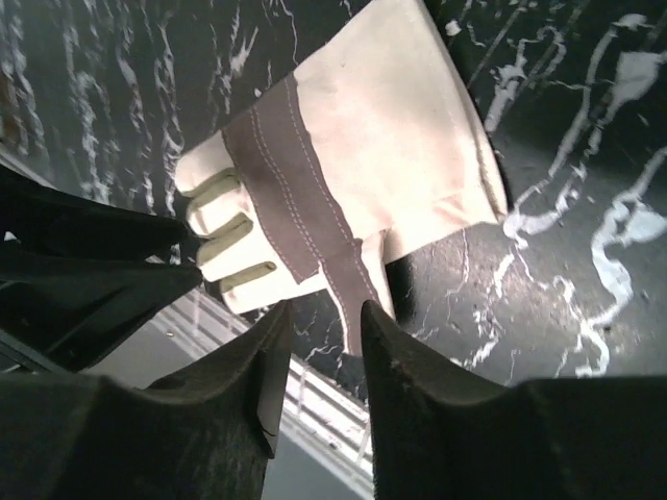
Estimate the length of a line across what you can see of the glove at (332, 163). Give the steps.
Real size ≈ 13.3 cm
Endpoints: (271, 89), (406, 253)
Size in the image = √((406 − 271)² + (253 − 89)²) = 212 px
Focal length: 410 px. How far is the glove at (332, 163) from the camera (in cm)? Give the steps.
Depth = focal length × real size ÷ size in the image = 410 × 13.3 ÷ 212 = 25.7 cm
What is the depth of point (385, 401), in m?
0.080
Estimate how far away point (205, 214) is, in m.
0.328
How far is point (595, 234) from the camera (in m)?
0.187
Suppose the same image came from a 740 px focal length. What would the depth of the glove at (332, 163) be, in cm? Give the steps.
Depth = focal length × real size ÷ size in the image = 740 × 13.3 ÷ 212 = 46.4 cm
